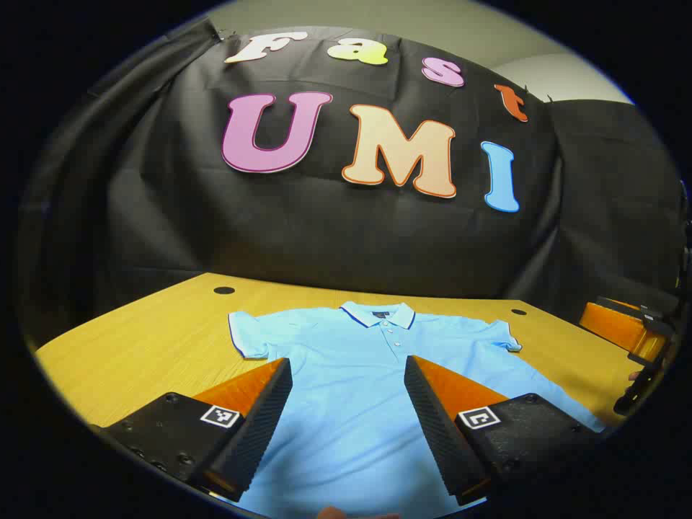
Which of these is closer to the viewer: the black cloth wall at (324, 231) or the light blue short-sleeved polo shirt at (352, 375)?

That's the light blue short-sleeved polo shirt.

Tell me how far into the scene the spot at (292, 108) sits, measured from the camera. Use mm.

504 millimeters, roughly.

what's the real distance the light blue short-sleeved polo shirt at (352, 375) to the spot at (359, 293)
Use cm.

Somewhere around 37.0 centimeters.

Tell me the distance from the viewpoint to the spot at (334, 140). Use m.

Approximately 0.544 meters.

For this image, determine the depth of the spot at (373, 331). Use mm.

Depth: 379 millimeters.

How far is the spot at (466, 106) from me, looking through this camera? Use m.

0.542 meters.

